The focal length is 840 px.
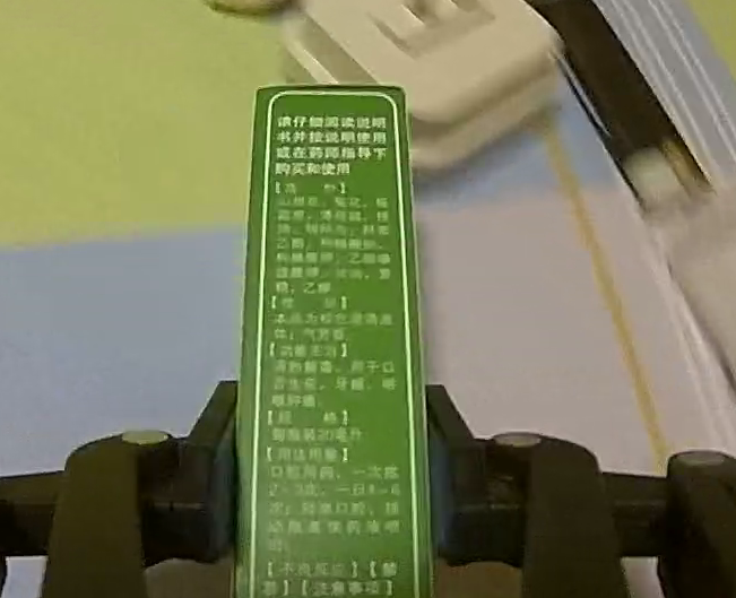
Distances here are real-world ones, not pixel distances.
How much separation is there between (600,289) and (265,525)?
0.129 m

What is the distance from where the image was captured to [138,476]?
10.1 centimetres

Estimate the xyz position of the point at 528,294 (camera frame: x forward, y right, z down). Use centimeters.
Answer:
(21.9, 4.2, -0.1)

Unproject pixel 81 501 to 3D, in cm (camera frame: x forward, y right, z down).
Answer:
(8.9, -3.2, 2.3)

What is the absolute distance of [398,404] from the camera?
0.438 ft

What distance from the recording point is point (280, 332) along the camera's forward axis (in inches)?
5.43

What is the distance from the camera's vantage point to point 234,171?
22.5 centimetres

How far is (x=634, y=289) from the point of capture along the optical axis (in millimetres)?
222

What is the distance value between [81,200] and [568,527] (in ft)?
0.556

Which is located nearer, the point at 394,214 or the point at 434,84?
the point at 394,214

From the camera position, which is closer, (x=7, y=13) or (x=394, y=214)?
(x=394, y=214)

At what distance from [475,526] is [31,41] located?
0.205 m

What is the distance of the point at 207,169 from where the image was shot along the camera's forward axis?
0.737ft

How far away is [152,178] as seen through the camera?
0.222 meters

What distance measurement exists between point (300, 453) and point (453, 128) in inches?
4.40

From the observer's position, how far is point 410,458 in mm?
130

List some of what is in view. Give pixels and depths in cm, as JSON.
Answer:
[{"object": "black stick", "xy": [617, 80], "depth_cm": 24.4}, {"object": "white charger", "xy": [425, 58], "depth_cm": 21.2}]

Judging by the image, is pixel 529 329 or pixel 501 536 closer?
pixel 501 536
